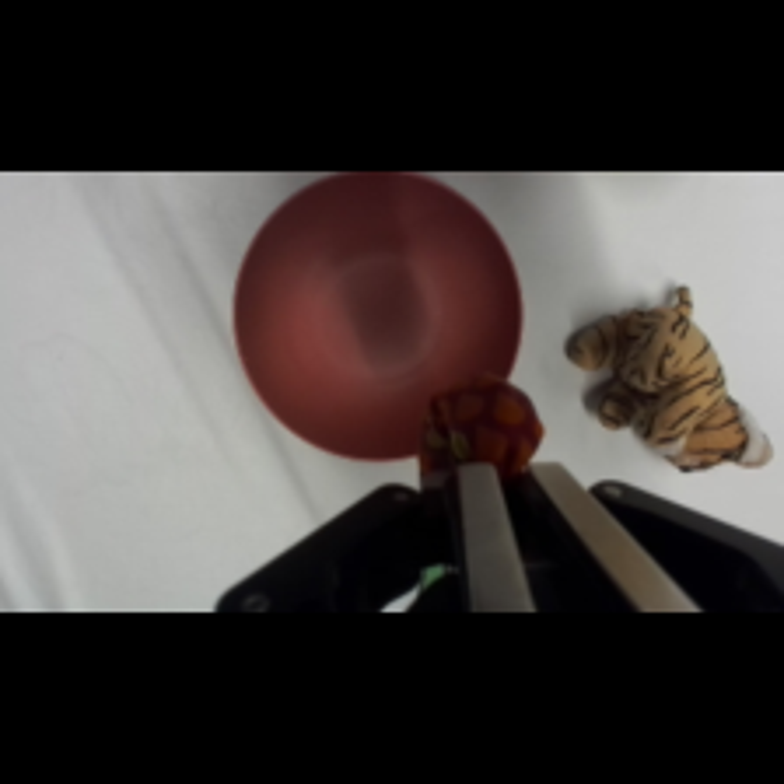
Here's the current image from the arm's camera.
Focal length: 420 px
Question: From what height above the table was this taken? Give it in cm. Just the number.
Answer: 31.2

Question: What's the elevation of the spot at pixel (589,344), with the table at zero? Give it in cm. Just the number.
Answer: 1.7

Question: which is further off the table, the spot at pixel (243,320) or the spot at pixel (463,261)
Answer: spot at pixel (243,320)

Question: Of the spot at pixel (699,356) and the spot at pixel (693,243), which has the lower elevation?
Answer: spot at pixel (693,243)

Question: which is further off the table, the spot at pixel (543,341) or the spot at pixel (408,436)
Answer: spot at pixel (408,436)

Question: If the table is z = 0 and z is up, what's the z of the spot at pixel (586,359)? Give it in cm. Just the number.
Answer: 1.6

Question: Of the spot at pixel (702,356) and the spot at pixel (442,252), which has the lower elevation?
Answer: spot at pixel (442,252)

